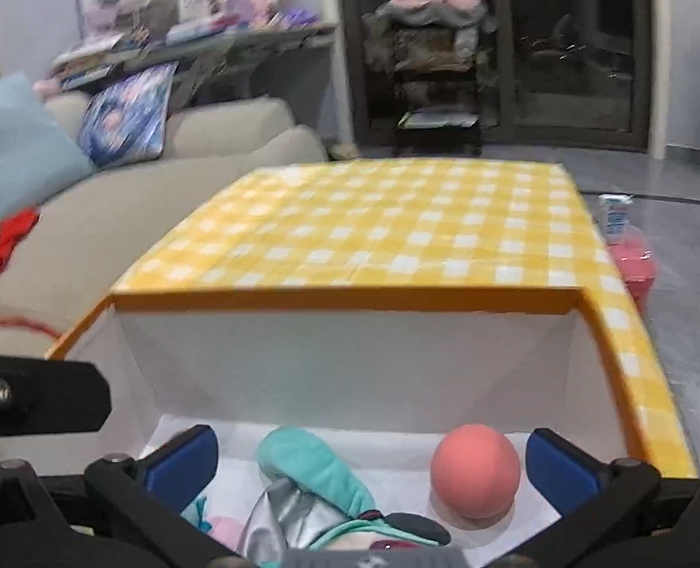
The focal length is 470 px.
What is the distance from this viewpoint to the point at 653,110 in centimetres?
203.5

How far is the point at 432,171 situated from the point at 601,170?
160.0 centimetres

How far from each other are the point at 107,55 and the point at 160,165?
63.4 cm

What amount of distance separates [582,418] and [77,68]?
172.9 cm

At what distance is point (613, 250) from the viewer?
3.105 ft

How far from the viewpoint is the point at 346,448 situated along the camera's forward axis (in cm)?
29.6

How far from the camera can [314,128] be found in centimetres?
247.9

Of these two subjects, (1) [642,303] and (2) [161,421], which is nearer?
(2) [161,421]

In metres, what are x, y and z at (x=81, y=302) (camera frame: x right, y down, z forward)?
(-0.355, 0.019, 0.562)

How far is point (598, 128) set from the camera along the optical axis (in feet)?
7.427

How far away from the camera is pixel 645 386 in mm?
305

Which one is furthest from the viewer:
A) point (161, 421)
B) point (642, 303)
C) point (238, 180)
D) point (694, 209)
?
point (694, 209)

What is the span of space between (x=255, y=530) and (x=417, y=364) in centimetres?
12.8

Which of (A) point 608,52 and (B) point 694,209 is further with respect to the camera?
(A) point 608,52

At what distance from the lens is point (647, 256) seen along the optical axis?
935 millimetres

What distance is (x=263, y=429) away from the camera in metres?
0.318

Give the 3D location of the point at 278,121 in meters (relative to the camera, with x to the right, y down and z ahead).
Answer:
(-0.203, -0.457, 1.285)
